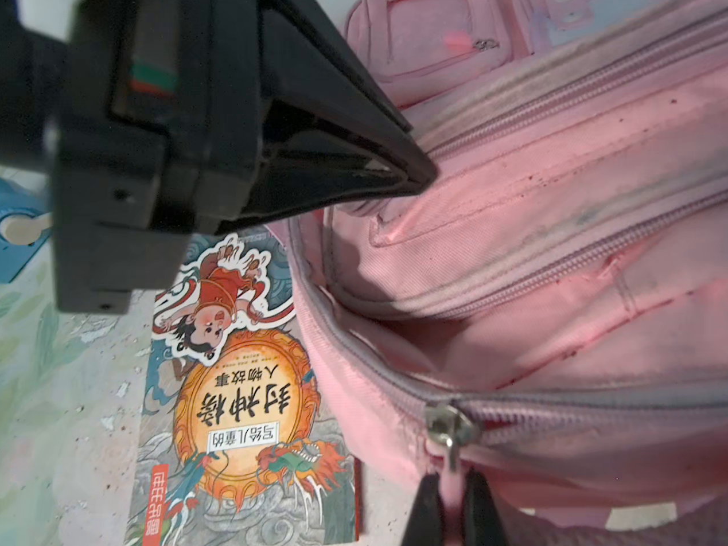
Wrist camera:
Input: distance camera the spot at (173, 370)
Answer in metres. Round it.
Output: 0.36 m, roughly.
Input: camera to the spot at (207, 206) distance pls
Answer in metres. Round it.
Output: 0.09 m from the camera.
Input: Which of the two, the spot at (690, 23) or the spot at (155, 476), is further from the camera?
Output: My answer is the spot at (155, 476).
